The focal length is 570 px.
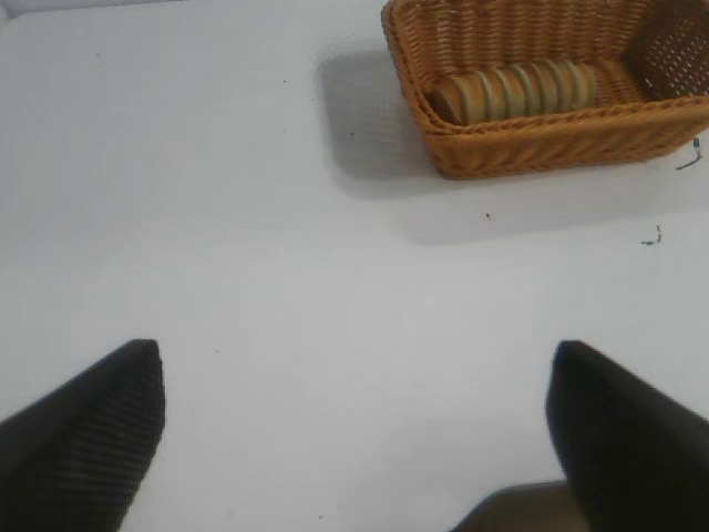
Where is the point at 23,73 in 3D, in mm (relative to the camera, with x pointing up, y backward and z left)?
(165, -536, 313)

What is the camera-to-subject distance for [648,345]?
14.41 inches

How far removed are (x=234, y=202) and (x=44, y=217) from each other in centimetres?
14.2

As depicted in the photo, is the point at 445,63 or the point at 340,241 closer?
the point at 340,241

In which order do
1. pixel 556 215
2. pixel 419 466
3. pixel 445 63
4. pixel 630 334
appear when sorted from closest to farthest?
pixel 419 466 → pixel 630 334 → pixel 556 215 → pixel 445 63

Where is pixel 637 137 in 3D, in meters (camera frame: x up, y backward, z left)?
(0.081, -0.413, -0.198)

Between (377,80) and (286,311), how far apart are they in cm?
25.1

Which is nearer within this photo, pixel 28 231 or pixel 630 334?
pixel 630 334

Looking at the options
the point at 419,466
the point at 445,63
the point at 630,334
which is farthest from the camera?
the point at 445,63

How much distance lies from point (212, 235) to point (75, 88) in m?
0.225

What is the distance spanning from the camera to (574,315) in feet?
1.244

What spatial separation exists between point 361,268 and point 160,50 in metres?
0.319

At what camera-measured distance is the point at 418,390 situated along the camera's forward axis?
1.144 feet

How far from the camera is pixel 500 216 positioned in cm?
42.7

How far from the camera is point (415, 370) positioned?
35.6 centimetres

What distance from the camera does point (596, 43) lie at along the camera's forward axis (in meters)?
0.519

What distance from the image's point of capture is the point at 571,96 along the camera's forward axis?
0.447 m

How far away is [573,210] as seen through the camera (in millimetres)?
431

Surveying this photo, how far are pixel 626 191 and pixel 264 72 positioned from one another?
1.080 ft

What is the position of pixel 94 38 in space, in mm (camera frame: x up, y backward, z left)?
(209, -565, 261)

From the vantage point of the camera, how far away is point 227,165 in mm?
463

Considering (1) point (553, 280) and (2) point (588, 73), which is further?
(2) point (588, 73)

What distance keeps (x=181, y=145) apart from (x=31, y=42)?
22.4cm
